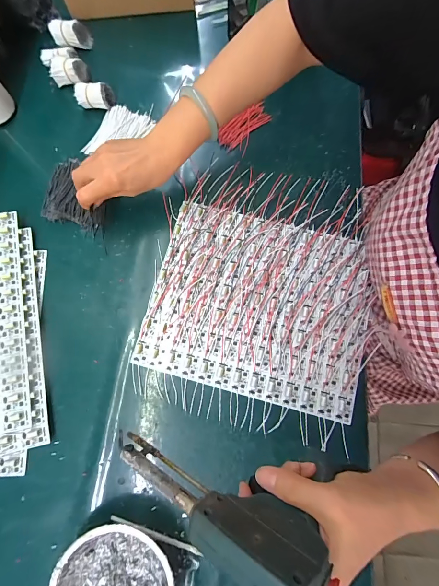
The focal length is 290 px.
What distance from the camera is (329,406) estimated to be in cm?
36.9

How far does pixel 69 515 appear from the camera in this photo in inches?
13.95

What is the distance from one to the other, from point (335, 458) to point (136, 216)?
41.4 cm

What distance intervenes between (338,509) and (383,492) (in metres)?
0.05

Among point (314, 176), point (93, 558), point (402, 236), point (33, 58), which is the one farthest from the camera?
point (33, 58)

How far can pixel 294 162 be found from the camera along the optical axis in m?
0.45

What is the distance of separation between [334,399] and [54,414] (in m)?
0.36

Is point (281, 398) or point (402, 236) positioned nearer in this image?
point (402, 236)

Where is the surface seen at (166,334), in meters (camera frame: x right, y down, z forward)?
(-0.071, 0.055, 0.392)

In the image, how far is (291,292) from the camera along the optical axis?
39.7 cm

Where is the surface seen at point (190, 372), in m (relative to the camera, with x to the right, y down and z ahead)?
(-0.039, 0.104, 0.382)

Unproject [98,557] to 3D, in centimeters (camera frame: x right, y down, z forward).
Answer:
(-13.8, 30.1, 33.2)

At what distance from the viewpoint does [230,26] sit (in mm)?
472

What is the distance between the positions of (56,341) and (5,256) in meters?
0.14

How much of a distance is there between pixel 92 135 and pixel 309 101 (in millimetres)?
346

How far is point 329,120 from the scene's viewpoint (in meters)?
0.45

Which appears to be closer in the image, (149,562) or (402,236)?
(402,236)

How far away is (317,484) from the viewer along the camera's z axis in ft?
0.73

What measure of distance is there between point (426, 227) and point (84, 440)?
43.9 cm

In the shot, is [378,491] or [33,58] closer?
[378,491]

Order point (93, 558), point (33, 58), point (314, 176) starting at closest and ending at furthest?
1. point (93, 558)
2. point (314, 176)
3. point (33, 58)

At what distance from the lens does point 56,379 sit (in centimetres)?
38.3

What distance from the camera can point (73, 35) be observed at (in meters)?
0.47
